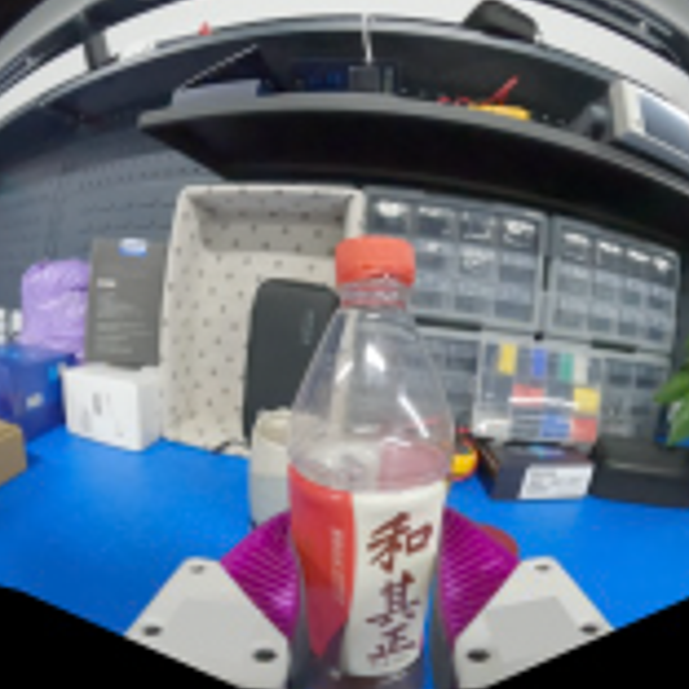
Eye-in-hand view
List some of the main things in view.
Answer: Bottle, boxes, fabric bin, clear drawers, shelf
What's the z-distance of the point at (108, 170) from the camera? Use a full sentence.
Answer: From where the picture was taken, the point at (108, 170) is about 73.7 cm away.
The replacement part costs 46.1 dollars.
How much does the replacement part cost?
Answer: The replacement part costs 46.1 dollars.
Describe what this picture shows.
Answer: A gripper with purple fingers is at a plastic bottle with a red cap, in front of a blue work surface with boxes, a fabric bin and clear storage drawers.
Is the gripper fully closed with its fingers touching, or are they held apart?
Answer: Held apart, around an object
